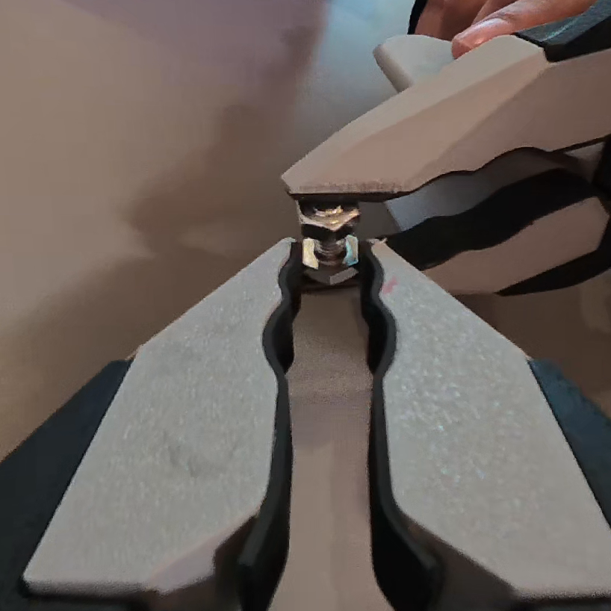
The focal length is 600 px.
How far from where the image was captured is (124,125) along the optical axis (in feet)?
0.733

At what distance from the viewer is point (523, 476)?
0.075m

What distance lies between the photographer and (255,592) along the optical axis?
7.6 cm

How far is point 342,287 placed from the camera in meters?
0.222

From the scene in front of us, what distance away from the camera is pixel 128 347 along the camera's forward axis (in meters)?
0.179

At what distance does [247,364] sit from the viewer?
95mm

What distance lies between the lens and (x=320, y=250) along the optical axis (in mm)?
141

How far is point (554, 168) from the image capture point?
18.7 centimetres

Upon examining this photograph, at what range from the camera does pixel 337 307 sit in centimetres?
21.6

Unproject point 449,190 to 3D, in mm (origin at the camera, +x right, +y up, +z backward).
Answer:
(45, 35, -183)
